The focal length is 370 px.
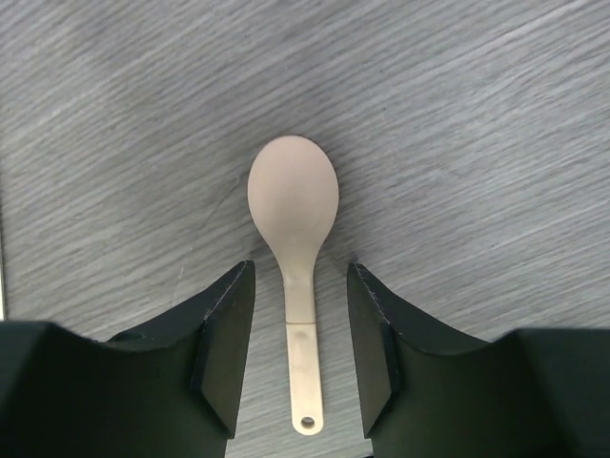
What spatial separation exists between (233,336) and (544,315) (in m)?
0.124

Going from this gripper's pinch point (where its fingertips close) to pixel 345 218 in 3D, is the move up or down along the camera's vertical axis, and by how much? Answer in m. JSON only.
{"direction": "up", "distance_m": 0.022}

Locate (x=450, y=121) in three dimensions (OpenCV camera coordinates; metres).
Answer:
(0.050, -0.037, 0.129)

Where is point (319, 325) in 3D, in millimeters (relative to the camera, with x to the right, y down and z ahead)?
(6, 41, 159)

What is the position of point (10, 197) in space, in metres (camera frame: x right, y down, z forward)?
(-0.122, -0.013, 0.152)

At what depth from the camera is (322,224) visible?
0.137 meters

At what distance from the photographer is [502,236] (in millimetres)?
140

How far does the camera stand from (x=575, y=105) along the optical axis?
12.4 centimetres

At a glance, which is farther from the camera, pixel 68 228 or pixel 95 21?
pixel 68 228

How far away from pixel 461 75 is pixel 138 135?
11.7cm

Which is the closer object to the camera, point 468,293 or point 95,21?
point 95,21

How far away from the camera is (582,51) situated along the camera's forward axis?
0.391ft

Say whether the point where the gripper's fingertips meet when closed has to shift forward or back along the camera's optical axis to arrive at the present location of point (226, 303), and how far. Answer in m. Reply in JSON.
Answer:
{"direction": "back", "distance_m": 0.047}

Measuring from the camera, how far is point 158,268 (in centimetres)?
15.7

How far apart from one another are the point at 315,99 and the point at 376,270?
6.9 centimetres

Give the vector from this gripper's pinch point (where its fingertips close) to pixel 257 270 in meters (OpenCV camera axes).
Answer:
(-0.017, -0.001, 0.004)

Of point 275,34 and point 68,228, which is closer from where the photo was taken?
point 275,34

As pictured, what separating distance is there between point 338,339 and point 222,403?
0.071 m

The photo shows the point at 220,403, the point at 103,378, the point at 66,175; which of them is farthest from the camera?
the point at 66,175

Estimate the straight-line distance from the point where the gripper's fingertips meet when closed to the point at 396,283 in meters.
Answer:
0.039

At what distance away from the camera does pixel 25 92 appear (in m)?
0.138

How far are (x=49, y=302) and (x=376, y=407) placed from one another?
0.504ft

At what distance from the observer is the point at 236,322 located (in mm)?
117

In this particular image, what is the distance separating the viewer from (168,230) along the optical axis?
0.151 metres

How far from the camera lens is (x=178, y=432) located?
7.2 cm

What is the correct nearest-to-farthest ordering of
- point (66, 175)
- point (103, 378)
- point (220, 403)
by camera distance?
point (103, 378), point (220, 403), point (66, 175)

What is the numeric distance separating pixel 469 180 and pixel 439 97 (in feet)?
0.104
